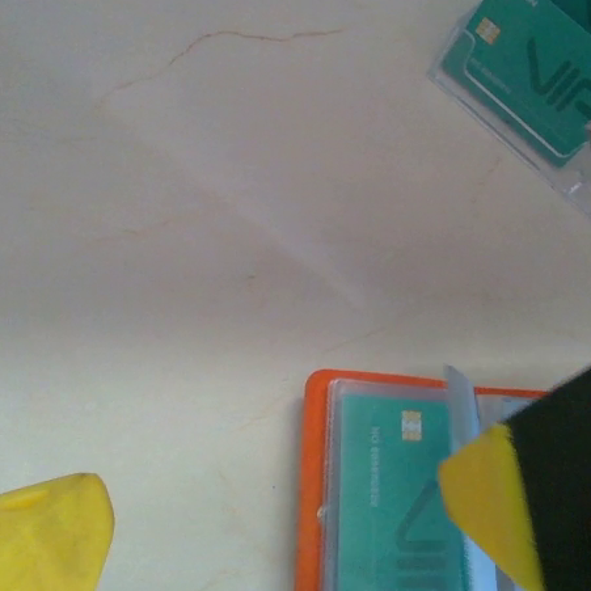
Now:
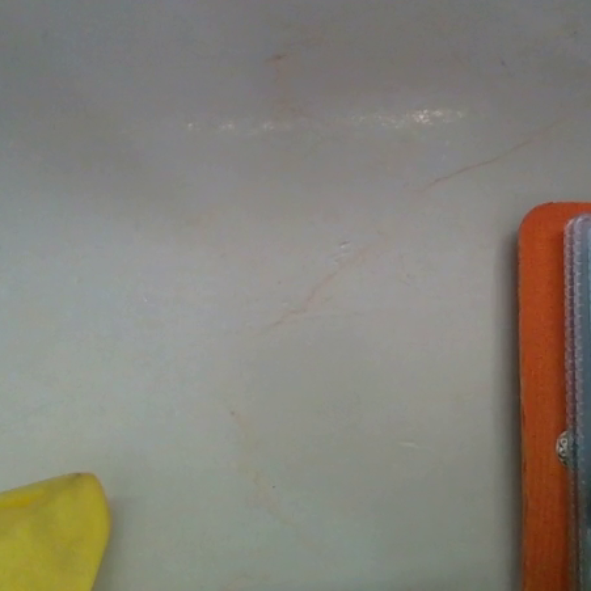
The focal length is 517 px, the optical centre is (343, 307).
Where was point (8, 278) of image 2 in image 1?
[96, 397]
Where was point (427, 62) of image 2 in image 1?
[333, 281]
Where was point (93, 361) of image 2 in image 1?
[143, 445]
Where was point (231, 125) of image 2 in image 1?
[225, 313]
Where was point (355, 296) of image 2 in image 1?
[291, 409]
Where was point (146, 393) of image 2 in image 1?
[172, 464]
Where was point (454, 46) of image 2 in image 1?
[347, 272]
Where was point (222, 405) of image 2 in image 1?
[215, 470]
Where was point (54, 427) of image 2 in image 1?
[118, 483]
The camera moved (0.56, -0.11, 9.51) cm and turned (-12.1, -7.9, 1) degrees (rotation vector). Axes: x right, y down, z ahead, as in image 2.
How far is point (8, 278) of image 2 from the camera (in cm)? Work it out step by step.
Same point in image 1: (96, 397)
Lens distortion: small
Without the rotation = (96, 397) rotated by (12.1, 7.9, -1) degrees = (182, 288)
Shift in x = 182 - 8 = 174 px
Pixels from centre = 182 - 343 = -161 px
Depth = (focal length × move right - pixels from centre × move ahead) / shift = (517 × 0.56 - (-161) × 9.51) / 174 = (289.52 - (-1531.11)) / 174 = 1820.63 / 174 = 10.5 cm
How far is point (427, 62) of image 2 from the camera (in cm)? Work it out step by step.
Same point in image 1: (333, 281)
Lens distortion: small
Without the rotation = (333, 281) rotated by (12.1, 7.9, -1) degrees = (404, 167)
Shift in y = 167 - 62 = 105 px
Pixels from centre = 167 - 307 = -140 px
Depth = (focal length × move down - pixels from centre × move ahead) / shift = (517 × (-0.11) - (-140) × 9.51) / 105 = (-56.87 - (-1331.4)) / 105 = 1274.53 / 105 = 12.1 cm
